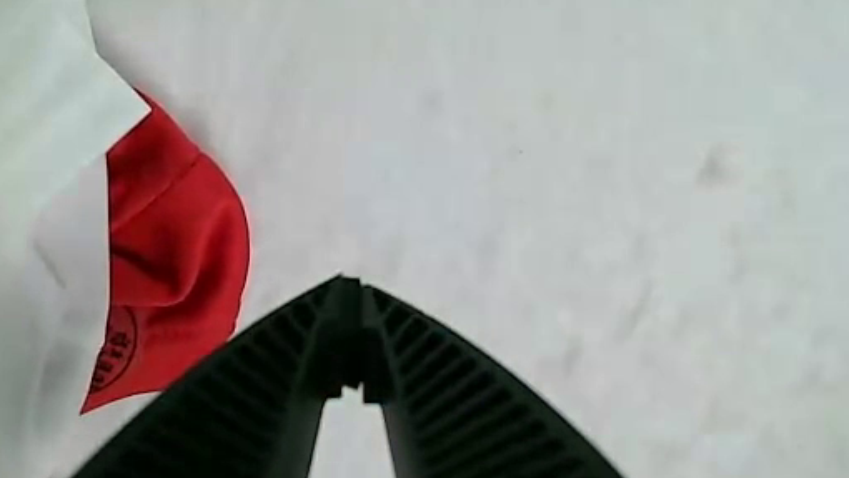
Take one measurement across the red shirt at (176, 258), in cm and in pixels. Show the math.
Real size ~ 3.6 cm
Edge pixels: (109, 252), (248, 266)
Apparent size = sqrt((248 - 109)**2 + (266 - 252)**2) = 140 px
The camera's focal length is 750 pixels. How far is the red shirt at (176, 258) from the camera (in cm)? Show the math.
Depth = focal length * real size / apparent size = 750 * 3.6 / 140 = 19.3 cm
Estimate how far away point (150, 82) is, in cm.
20.0
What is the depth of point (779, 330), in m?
0.227
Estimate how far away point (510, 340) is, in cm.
22.4
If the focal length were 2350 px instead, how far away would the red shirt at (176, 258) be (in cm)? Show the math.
Depth = focal length * real size / apparent size = 2350 * 3.6 / 140 = 60.4 cm
